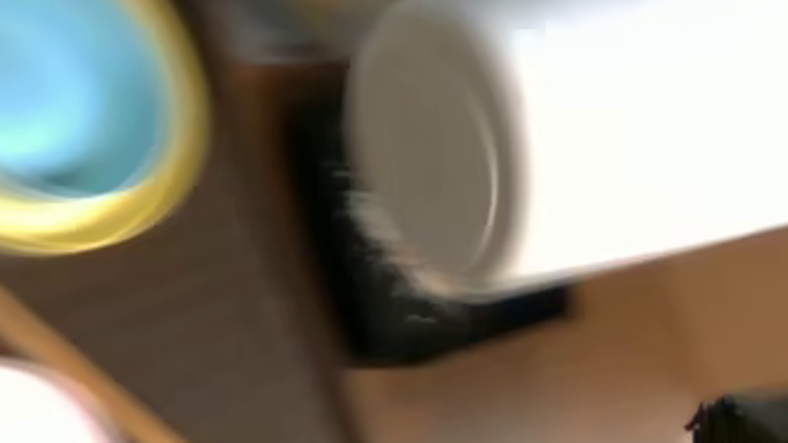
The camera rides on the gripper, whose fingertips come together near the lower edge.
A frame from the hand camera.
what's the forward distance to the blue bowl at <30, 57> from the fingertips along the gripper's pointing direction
283 mm
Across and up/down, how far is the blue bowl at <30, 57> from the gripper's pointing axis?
left: 134 mm; down: 49 mm
